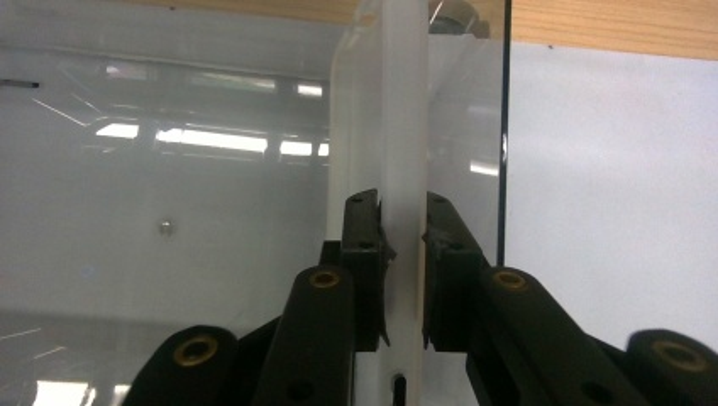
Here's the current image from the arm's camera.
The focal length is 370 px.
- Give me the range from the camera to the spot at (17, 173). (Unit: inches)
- 6.7 inches
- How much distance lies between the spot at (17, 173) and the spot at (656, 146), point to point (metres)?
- 0.318 metres
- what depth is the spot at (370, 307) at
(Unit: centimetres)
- 7.8 centimetres
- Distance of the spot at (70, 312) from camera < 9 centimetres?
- no
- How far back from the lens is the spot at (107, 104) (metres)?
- 0.178 metres
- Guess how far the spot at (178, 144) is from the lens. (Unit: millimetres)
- 177 millimetres
